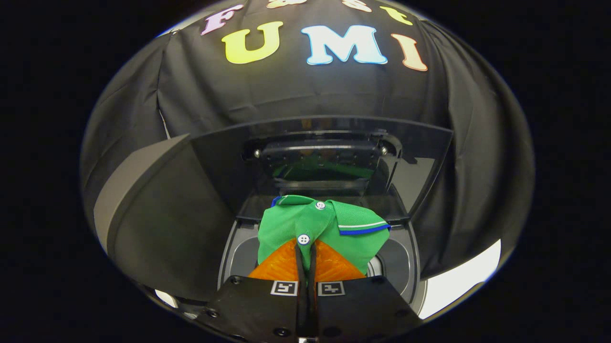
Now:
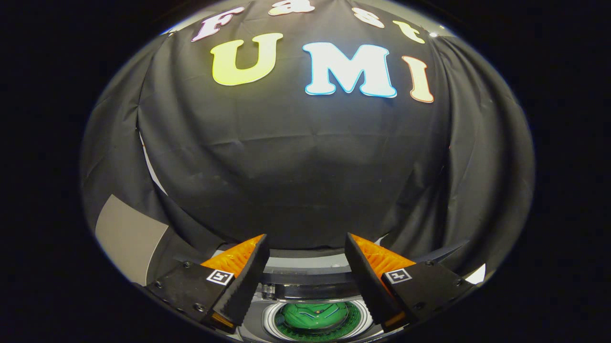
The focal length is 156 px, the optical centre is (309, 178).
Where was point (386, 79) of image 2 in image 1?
[376, 49]
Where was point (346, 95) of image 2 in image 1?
[342, 63]
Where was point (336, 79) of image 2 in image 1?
[332, 51]
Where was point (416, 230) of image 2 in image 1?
[425, 193]
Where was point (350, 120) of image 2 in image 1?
[348, 82]
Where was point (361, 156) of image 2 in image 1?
[362, 113]
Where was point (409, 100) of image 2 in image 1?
[402, 67]
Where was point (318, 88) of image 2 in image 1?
[317, 59]
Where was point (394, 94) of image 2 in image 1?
[385, 61]
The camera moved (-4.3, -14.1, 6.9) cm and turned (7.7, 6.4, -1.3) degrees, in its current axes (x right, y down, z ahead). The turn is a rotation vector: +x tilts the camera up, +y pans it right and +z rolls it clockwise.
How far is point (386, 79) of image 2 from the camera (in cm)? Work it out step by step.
Match in image 1: (376, 49)
Lens distortion: too large to triangulate
Depth ≈ 45.7 cm
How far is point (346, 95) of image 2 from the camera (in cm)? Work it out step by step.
Match in image 1: (342, 63)
Lens distortion: too large to triangulate
Depth ≈ 50.1 cm
